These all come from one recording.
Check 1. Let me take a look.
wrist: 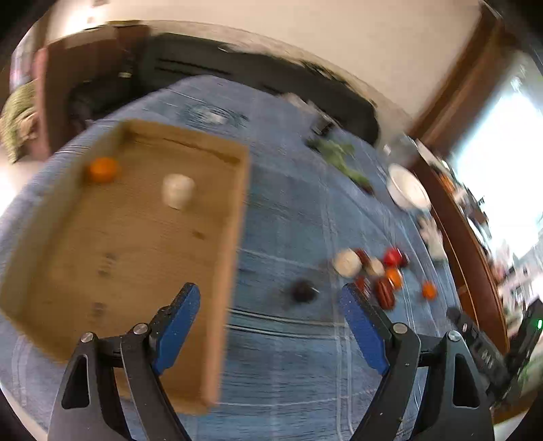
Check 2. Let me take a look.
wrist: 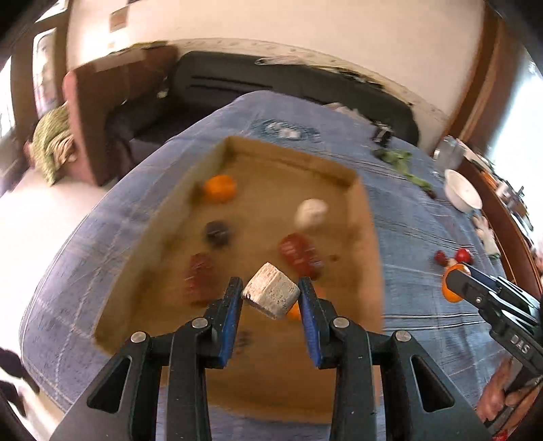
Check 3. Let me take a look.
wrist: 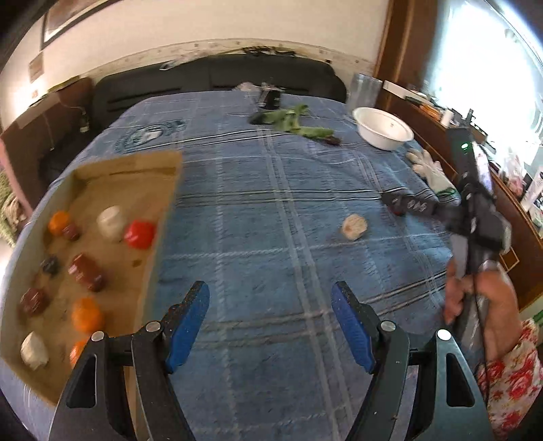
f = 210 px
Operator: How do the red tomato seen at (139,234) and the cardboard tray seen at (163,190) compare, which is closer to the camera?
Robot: The red tomato is nearer.
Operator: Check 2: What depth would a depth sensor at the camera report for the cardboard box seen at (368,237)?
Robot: The depth is 0.210 m.
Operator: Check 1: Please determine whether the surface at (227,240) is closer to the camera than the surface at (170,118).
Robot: Yes
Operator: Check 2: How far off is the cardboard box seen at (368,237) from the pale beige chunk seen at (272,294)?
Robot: roughly 0.154 m
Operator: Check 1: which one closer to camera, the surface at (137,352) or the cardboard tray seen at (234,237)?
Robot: Going with the surface at (137,352).
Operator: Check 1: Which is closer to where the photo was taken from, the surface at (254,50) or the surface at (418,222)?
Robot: Looks like the surface at (418,222).
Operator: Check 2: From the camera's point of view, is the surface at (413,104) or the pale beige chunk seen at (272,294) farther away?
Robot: My answer is the surface at (413,104).
